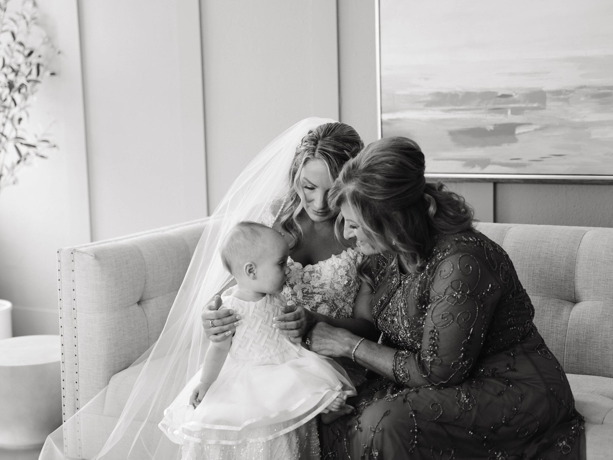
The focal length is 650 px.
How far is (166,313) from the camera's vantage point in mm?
2885

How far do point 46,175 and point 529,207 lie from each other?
3.22m

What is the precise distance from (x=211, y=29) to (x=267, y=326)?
242cm

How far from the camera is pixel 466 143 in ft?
10.5

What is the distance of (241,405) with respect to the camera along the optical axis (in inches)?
71.9

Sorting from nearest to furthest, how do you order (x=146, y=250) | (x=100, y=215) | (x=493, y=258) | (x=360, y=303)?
1. (x=493, y=258)
2. (x=360, y=303)
3. (x=146, y=250)
4. (x=100, y=215)

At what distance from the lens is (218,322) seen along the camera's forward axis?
1941 millimetres

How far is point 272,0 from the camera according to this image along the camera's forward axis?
12.0ft

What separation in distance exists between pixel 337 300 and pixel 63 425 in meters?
1.24

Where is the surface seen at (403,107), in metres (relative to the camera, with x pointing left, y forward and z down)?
(-0.49, 3.32, -0.62)

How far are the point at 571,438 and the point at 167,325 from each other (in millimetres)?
1469

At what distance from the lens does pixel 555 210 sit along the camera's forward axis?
3.08m

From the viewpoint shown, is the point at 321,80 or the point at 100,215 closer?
the point at 321,80

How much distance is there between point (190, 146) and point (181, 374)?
1.92 metres

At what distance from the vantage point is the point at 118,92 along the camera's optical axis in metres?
4.20

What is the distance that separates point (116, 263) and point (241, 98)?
4.92 feet

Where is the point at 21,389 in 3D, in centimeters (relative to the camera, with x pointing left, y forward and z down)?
(127, 294, 71)

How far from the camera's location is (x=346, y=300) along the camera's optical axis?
7.68ft

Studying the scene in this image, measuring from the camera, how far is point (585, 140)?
116 inches

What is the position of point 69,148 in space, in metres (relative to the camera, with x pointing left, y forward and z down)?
(1.59, 4.42, -0.55)

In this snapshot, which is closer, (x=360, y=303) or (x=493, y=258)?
(x=493, y=258)

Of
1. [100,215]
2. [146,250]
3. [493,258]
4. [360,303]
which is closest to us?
[493,258]

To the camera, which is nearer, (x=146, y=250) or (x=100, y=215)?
(x=146, y=250)
